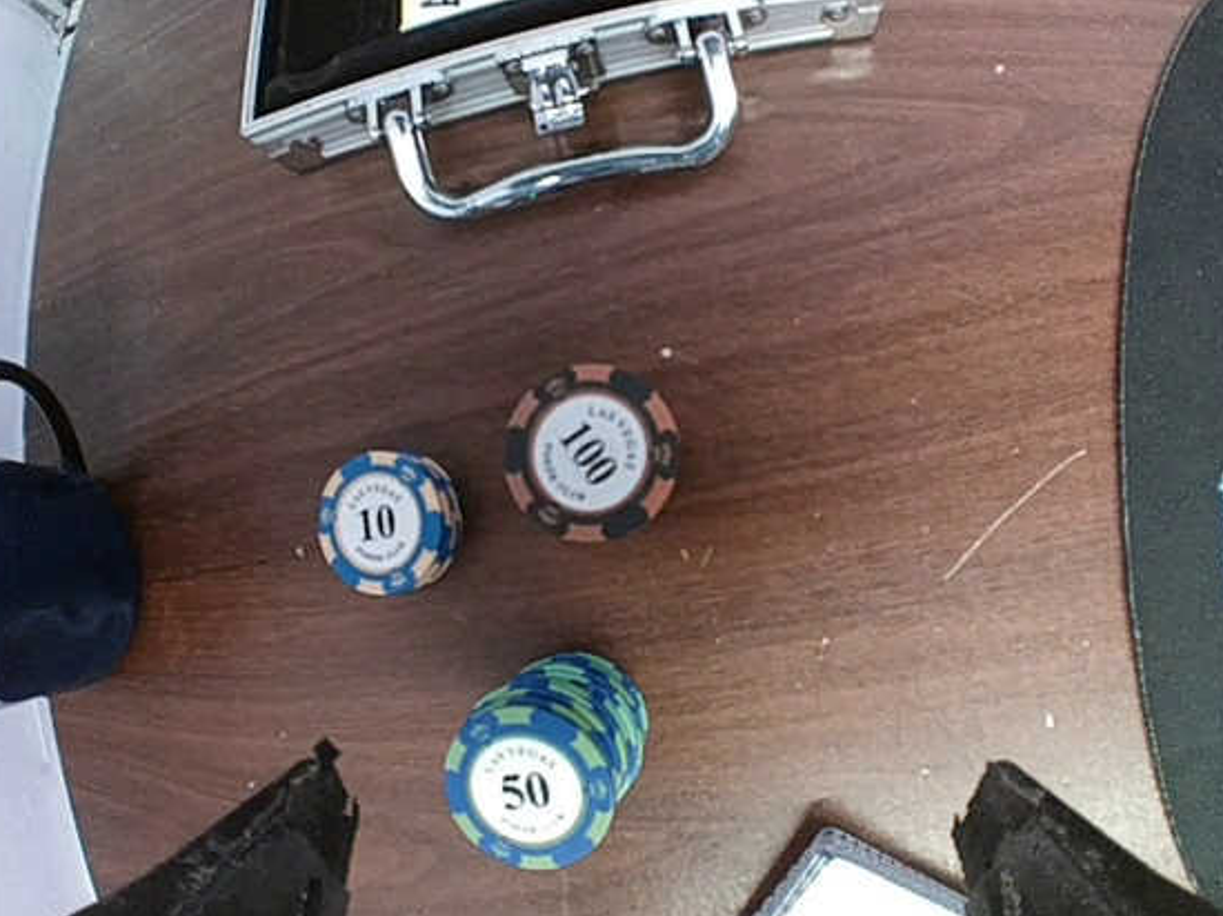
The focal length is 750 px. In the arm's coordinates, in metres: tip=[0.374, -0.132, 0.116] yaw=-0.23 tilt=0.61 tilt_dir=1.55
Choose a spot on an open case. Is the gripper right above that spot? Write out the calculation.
Open case: pixel (561, 7)
Where the gripper would land: (708, 688)
Offset right in the image ≈ -0.037 m
Offset up in the image ≈ 0.190 m
Image right, in the arm's axes = (cos(yaw), sin(yaw)) = (cos(-0.23), sin(-0.23)) = (0.974, -0.228)
Image up, in the arm's axes = (-sin(yaw), cos(yaw)) = (0.228, 0.974)
Move = offset right · image right + offset up · image up = -0.037 · (0.974, -0.228) + 0.190 · (0.228, 0.974) = (0.007, 0.193) m
New position = tip + move = (0.374, -0.132) + (0.007, 0.193) = (0.381, 0.061) m
Distance to move = √(0.007² + 0.193²) = 0.193 m
Lined up (within 0.02 m)? 0.193 ≥ 0.02, so no
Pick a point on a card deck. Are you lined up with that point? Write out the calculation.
Card deck: pixel (850, 901)
Where the gripper would land: (708, 688)
Offset right in the image ≈ 0.040 m
Offset up in the image ≈ -0.057 m
Image right, in the arm's axes = (cos(yaw), sin(yaw)) = (cos(-0.23), sin(-0.23)) = (0.974, -0.228)
Image up, in the arm's axes = (-sin(yaw), cos(yaw)) = (0.228, 0.974)
Move = offset right · image right + offset up · image up = 0.040 · (0.974, -0.228) + (-0.057) · (0.228, 0.974) = (0.026, -0.065) m
New position = tip + move = (0.374, -0.132) + (0.026, -0.065) = (0.400, -0.197) m
Distance to move = √(0.026² + (-0.065)²) = 0.070 m
Lined up (within 0.02 m)? 0.070 ≥ 0.02, so no
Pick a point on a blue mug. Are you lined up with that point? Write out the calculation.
Blue mug: pixel (5, 563)
Where the gripper would land: (708, 688)
Offset right in the image ≈ -0.199 m
Offset up in the image ≈ 0.024 m
Image right, in the arm's axes = (cos(yaw), sin(yaw)) = (cos(-0.23), sin(-0.23)) = (0.974, -0.228)
Image up, in the arm's axes = (-sin(yaw), cos(yaw)) = (0.228, 0.974)
Move = offset right · image right + offset up · image up = -0.199 · (0.974, -0.228) + 0.024 · (0.228, 0.974) = (-0.188, 0.069) m
New position = tip + move = (0.374, -0.132) + (-0.188, 0.069) = (0.186, -0.063) m
Distance to move = √((-0.188)² + 0.069²) = 0.200 m
Lined up (within 0.02 m)? 0.200 ≥ 0.02, so no
